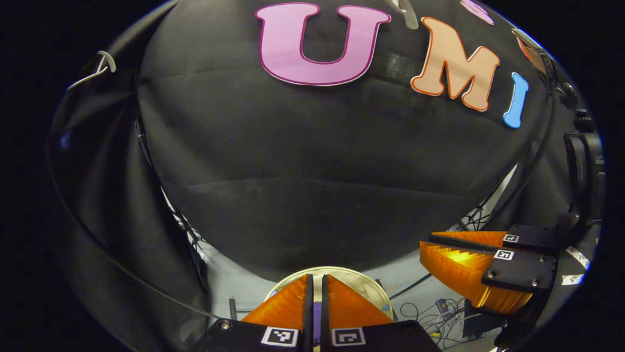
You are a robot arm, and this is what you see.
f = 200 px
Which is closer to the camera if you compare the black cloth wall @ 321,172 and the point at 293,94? point at 293,94
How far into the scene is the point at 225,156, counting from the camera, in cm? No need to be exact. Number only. 45
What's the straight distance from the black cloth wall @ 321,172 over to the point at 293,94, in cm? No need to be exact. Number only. 24
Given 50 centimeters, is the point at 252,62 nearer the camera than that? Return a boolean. True
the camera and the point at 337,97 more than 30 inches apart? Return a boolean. False
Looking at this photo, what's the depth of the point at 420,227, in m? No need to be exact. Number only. 0.69
